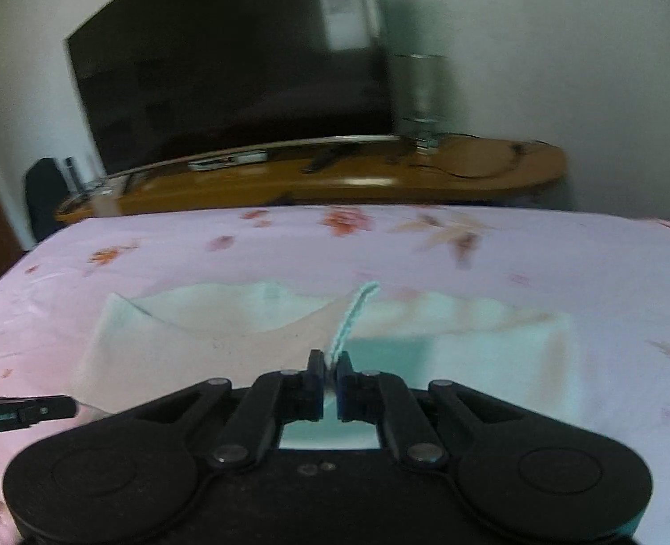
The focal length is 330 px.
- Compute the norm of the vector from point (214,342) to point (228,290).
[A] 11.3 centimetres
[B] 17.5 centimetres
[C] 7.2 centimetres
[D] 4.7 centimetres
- C
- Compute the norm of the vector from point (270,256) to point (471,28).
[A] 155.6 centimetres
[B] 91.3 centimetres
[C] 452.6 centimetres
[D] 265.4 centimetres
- B
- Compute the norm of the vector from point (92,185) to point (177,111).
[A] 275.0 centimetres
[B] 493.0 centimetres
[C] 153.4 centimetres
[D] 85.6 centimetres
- D
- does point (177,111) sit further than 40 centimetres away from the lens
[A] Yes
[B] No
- A
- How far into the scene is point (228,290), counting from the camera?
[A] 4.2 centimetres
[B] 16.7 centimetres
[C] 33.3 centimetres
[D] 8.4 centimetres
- C
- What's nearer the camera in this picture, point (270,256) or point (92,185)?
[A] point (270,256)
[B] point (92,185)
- A
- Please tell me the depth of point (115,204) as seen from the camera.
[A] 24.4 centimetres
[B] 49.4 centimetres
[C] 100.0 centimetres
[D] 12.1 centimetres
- C
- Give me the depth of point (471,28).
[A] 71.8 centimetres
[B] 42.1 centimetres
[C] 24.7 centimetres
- A
